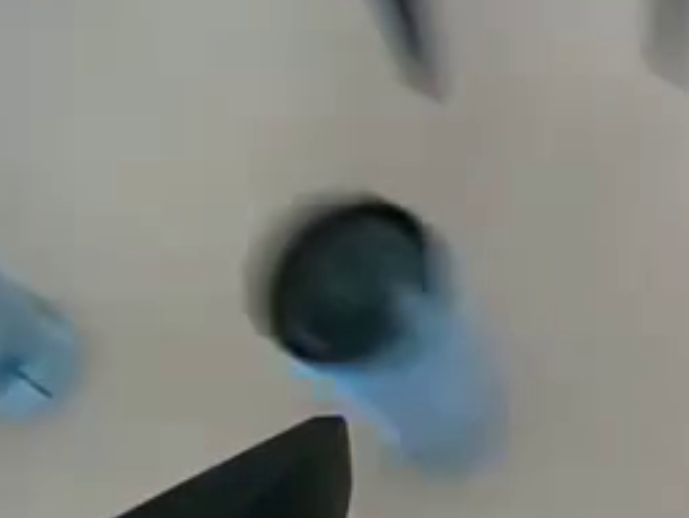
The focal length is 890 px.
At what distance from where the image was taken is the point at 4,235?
1.664 ft

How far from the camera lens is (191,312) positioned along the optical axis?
0.458m

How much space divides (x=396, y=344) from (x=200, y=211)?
24.9cm

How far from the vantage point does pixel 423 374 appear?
0.264 meters

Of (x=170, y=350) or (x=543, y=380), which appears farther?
(x=170, y=350)

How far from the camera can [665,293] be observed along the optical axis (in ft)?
1.298

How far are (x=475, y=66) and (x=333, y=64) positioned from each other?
78 mm

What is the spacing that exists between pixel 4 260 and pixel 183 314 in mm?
104

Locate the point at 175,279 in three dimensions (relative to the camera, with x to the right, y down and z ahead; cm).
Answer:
(-7.9, 1.1, 46.9)

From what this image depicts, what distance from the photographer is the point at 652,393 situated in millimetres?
379

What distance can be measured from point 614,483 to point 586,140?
17.5cm

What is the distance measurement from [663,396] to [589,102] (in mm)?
161

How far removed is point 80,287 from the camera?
0.481 meters

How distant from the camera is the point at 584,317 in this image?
403 millimetres

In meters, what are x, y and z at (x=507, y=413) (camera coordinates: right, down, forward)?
(0.074, 0.070, 0.395)

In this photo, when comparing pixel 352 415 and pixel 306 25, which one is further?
pixel 306 25

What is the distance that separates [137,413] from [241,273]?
0.264 feet

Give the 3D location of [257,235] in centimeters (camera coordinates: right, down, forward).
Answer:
(-4.0, -1.1, 46.7)

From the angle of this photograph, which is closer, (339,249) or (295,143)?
(339,249)

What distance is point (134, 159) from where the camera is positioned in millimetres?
507

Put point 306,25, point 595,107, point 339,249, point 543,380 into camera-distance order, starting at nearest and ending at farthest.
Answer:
point 339,249
point 543,380
point 595,107
point 306,25

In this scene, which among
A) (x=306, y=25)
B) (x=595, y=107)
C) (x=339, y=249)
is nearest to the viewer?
(x=339, y=249)

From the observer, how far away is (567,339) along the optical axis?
1.316ft
